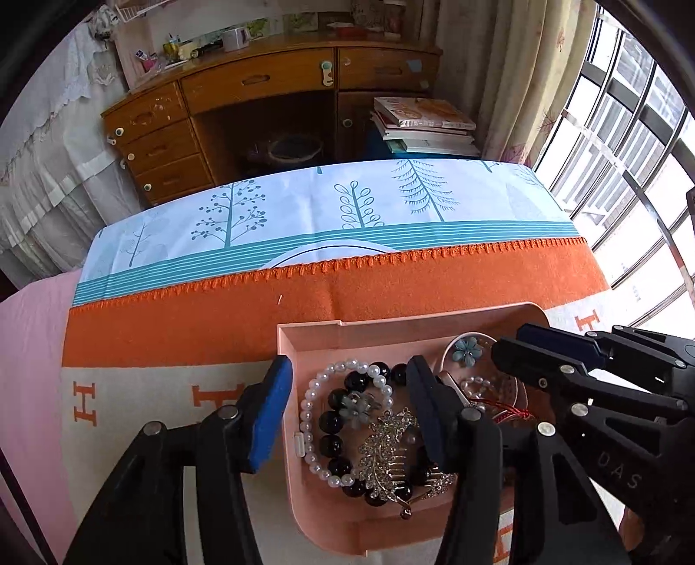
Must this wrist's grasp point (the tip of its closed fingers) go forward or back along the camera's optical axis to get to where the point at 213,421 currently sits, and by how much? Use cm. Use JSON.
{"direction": "back", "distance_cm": 6.0}

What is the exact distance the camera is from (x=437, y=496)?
13.3 centimetres

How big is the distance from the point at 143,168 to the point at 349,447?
1.149 m

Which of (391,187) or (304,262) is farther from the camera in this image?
(391,187)

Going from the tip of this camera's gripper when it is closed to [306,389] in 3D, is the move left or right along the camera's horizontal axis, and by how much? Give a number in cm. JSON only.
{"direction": "left", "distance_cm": 2.6}

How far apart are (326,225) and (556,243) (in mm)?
263

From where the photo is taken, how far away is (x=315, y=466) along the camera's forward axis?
0.445 feet

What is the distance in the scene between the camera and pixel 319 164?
1022mm

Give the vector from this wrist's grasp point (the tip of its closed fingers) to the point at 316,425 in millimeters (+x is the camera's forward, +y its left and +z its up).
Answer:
(27, 19, -50)

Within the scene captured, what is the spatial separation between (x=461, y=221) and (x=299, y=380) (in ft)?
0.697

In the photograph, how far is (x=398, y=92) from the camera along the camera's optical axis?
27.33 inches

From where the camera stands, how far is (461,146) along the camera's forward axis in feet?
1.996

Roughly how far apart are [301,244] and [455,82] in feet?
2.766

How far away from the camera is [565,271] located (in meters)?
0.220

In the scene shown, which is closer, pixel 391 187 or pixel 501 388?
pixel 501 388

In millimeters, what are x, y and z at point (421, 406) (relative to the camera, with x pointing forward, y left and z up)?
(90, -28, -41)

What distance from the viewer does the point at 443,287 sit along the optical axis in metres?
0.210

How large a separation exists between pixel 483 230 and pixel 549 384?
19.3 centimetres

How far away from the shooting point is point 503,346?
12.1 centimetres

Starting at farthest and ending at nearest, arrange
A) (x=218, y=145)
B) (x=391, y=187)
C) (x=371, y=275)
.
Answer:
1. (x=218, y=145)
2. (x=391, y=187)
3. (x=371, y=275)

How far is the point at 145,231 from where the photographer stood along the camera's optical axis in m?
0.247

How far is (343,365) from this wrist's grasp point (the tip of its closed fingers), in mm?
33

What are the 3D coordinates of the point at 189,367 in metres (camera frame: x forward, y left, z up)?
(0.178, 0.122, -0.057)

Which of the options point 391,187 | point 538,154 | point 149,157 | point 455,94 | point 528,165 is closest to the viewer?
point 391,187

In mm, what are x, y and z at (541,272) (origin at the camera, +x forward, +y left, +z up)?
(218, -199, 23)

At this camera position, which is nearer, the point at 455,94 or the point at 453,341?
the point at 453,341

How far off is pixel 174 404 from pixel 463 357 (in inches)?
8.62
